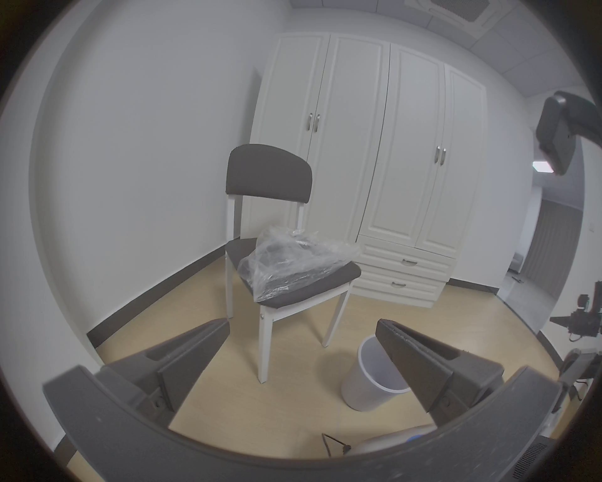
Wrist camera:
Q: Checking: how far is pixel (x=408, y=148) from my camera right now?
1: 483.4 cm
2: 76.0 cm
3: 260.9 cm
4: 140.8 cm
A: 2
Q: Which one is closer up, pixel (x=348, y=361) or pixel (x=343, y=173)?
1: pixel (x=343, y=173)
2: pixel (x=348, y=361)
A: 2
Q: What's the depth of pixel (x=351, y=336) in this frame?
1: 37.1 cm
2: 75.9 cm
3: 8.8 cm
4: 18.1 cm
A: 2
Q: In terms of distance from the camera, by what margin does pixel (x=445, y=246) exceed pixel (x=263, y=172)?
1: 44.2 cm
2: 29.7 cm
A: 2
Q: At what distance from the camera does pixel (x=357, y=198) appear?
1: 54.8 cm
2: 91.6 cm
A: 2
